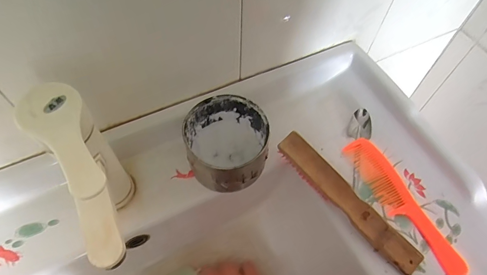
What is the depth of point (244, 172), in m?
0.39
